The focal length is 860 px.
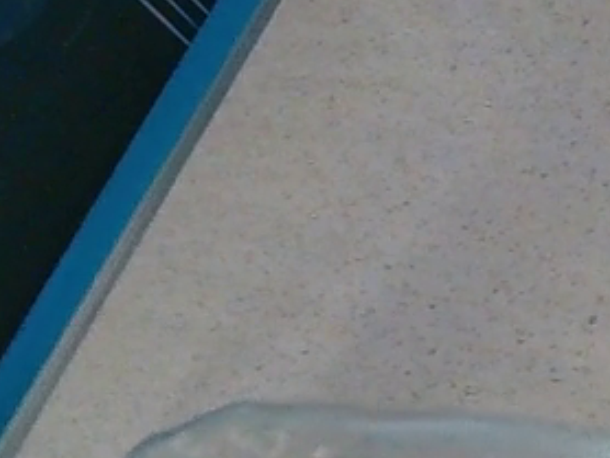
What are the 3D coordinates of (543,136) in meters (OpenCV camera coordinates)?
(0.145, -0.057, 0.517)

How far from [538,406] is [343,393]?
0.126 metres

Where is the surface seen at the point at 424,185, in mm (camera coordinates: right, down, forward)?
(78, -28, 555)

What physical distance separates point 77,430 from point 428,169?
31.1 cm

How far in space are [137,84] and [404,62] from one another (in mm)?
281

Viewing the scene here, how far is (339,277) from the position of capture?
0.557 metres

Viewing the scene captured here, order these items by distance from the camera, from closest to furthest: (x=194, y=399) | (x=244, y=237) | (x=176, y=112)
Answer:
1. (x=194, y=399)
2. (x=244, y=237)
3. (x=176, y=112)

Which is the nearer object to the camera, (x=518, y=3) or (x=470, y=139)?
(x=470, y=139)

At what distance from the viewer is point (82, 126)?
0.776 metres

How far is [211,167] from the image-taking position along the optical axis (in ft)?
2.309

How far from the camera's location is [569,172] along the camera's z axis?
0.491m

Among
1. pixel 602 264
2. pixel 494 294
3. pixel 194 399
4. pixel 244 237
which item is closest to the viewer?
pixel 602 264

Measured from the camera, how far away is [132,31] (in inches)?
31.41

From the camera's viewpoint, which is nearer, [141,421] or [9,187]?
[141,421]

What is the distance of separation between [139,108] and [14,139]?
0.386ft

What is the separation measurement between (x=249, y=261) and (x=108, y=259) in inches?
7.32

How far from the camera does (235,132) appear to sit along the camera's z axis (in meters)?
0.709

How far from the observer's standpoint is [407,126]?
0.594 metres

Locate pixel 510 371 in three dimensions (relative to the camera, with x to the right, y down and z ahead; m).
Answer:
(0.109, 0.076, 0.445)

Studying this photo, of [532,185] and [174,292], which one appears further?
[174,292]

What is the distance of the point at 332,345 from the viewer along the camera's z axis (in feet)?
1.740

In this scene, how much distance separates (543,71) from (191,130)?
1.095 ft

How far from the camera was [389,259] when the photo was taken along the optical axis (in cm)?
54.0
